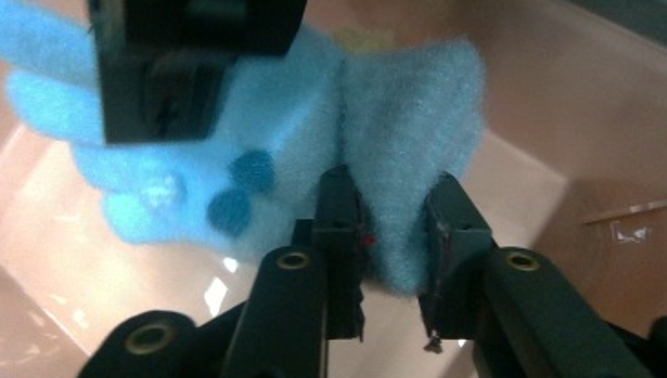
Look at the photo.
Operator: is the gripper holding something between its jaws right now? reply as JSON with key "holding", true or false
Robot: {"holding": true}
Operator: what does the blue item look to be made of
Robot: soft, fuzzy fabric
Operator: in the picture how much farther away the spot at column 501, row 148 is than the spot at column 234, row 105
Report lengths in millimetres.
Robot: 49 mm
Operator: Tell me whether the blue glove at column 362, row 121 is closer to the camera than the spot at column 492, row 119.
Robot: yes
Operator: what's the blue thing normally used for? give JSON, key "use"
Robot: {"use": "covering a hand to keep it warm or protected"}
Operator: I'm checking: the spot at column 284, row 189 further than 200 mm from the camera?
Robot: no
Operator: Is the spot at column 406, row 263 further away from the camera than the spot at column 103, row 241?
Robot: no
